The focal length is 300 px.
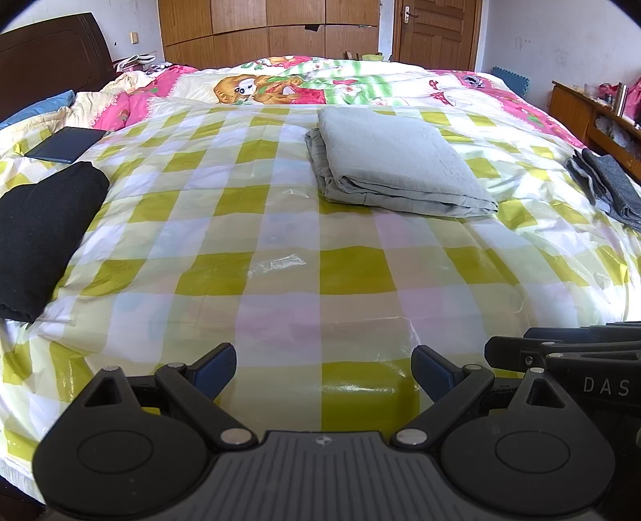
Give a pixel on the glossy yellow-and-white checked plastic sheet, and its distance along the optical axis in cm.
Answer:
[280, 248], 25.2 cm

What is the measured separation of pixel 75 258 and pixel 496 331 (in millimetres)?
420

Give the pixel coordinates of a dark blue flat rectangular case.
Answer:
(65,145)

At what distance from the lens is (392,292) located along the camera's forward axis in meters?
0.211

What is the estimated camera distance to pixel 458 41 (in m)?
2.045

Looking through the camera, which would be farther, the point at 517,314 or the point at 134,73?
the point at 134,73

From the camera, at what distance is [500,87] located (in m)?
1.014

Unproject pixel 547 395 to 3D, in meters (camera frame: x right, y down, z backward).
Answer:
(0.071, 0.037, -0.070)

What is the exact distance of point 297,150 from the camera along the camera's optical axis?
379mm

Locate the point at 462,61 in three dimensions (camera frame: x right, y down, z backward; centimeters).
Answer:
(143.1, -223.1, -221.4)

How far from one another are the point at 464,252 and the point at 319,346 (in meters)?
0.161

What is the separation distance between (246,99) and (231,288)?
665mm

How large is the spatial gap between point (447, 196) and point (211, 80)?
0.830 meters

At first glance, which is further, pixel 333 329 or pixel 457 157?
pixel 457 157

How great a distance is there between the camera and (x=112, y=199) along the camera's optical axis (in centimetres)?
32.6

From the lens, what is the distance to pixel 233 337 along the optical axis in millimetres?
187

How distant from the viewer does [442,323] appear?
0.611 ft

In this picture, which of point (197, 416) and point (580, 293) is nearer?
point (197, 416)

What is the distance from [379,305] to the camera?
202 millimetres
